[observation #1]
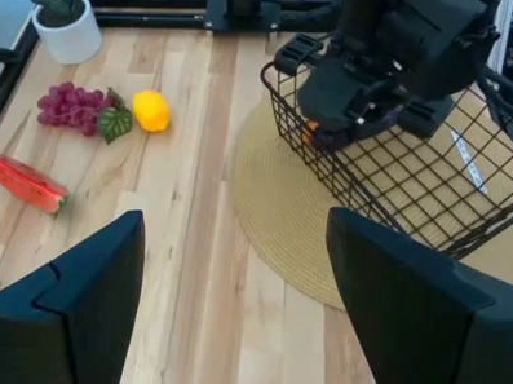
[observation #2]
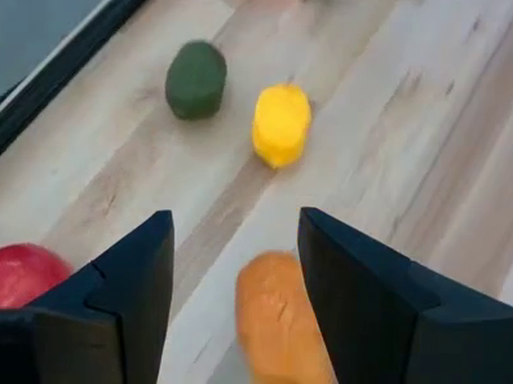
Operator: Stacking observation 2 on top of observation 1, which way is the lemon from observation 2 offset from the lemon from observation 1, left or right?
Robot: right
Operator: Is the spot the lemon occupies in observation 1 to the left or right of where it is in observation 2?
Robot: left
